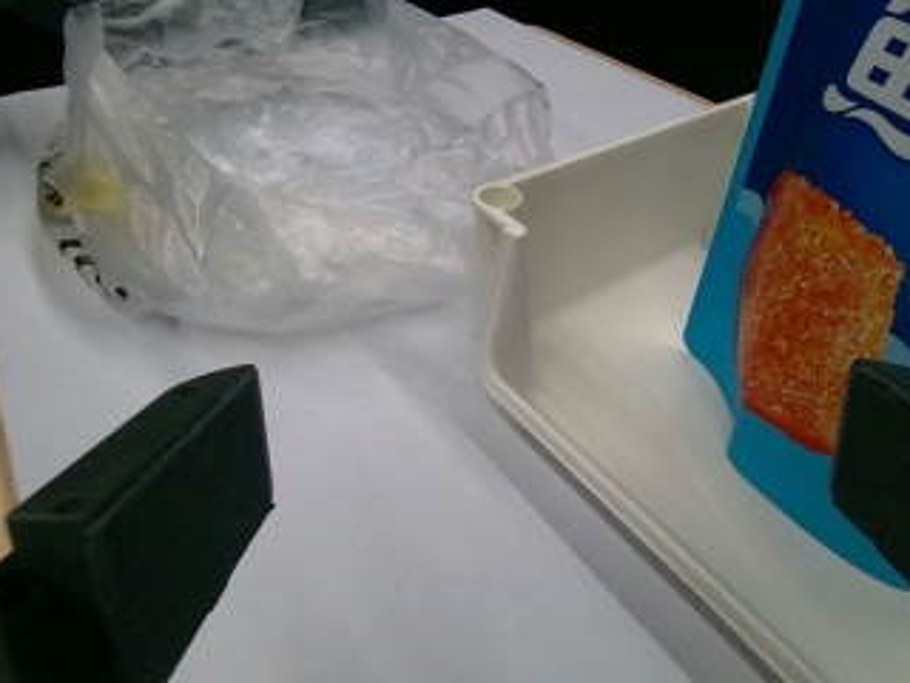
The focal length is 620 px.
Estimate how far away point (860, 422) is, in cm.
8.6
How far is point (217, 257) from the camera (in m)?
0.255
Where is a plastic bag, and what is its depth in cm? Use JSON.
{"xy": [285, 135], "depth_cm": 42.0}
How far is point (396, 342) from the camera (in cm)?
29.0
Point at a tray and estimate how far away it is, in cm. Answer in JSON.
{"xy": [595, 223], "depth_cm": 28.7}
